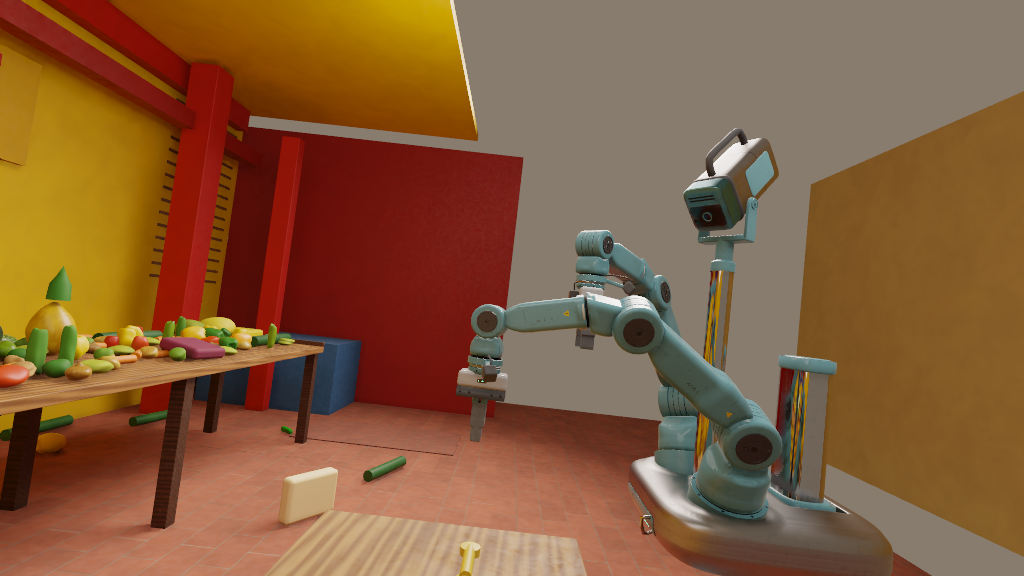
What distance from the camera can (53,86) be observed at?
389.2 centimetres

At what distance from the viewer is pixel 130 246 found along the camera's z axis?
484.4 cm

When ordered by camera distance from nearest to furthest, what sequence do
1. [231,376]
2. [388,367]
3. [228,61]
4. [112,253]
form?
[112,253] < [228,61] < [231,376] < [388,367]

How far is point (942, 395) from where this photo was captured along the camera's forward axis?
14.992 ft

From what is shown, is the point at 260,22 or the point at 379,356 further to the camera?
the point at 379,356

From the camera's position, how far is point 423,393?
652.9cm

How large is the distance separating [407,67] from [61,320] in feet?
10.867

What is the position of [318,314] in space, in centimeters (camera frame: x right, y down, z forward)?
(-249.8, 34.2, 658.3)

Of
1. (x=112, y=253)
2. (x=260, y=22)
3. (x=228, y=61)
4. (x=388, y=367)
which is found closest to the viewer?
(x=260, y=22)

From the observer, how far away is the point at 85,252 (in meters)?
4.349

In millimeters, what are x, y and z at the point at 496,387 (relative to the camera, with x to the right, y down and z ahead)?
(-30, 192, 983)

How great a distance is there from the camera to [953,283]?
15.053ft

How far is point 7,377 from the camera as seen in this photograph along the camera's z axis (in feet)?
6.064

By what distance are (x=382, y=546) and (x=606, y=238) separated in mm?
809

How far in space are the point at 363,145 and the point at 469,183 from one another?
148.4 cm

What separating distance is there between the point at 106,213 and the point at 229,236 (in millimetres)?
2118

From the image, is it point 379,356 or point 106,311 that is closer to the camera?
point 106,311

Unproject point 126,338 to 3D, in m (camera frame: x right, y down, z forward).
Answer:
(-2.362, 0.309, 3.124)

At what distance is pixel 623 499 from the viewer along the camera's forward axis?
3978mm

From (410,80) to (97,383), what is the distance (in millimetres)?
3795

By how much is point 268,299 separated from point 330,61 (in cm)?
254.2

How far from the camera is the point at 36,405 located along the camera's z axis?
1832 millimetres

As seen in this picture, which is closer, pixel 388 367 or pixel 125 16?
pixel 125 16
